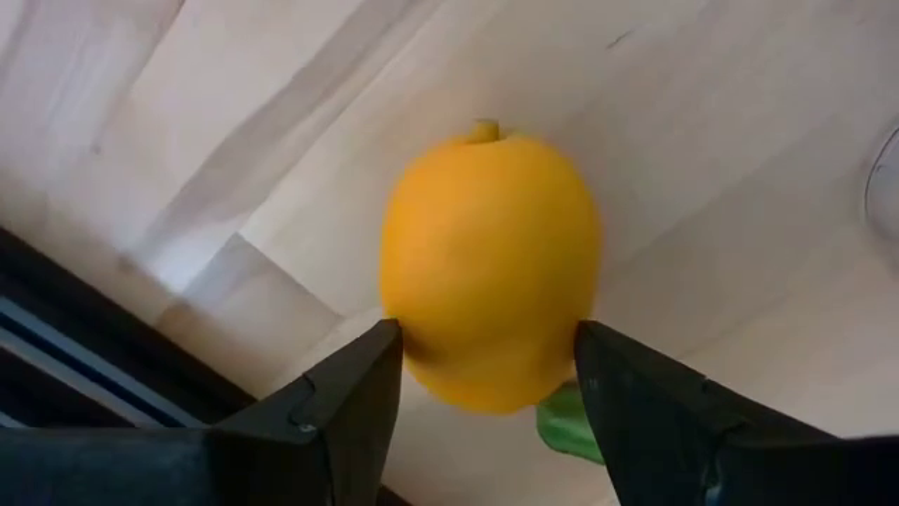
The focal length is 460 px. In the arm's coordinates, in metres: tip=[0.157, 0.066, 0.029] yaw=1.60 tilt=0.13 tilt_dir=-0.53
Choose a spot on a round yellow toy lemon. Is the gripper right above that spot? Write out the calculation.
Round yellow toy lemon: at (492, 243)
Going straight down, the gripper lands at: (495, 337)
Error right in the picture ≈ -0.001 m
Error up in the picture ≈ 0.024 m
Picture right, in the arm's axes = (cos(yaw), sin(yaw)) = (cos(1.60), sin(1.60)) = (-0.029, 1.000)
Picture up, in the arm's axes = (-sin(yaw), cos(yaw)) = (-1.000, -0.029)
Move = error right × picture right + error up × picture up = -0.001 × (-0.029, 1.000) + 0.024 × (-1.000, -0.029) = (-0.024, -0.002) m
Goal = tip + move = (0.157, 0.066) + (-0.024, -0.002) = (0.133, 0.064) m
Distance to move = √((-0.024)² + (-0.002)²) = 0.024 m
Lined up (within 0.02 m)? 0.024 ≥ 0.02, so no
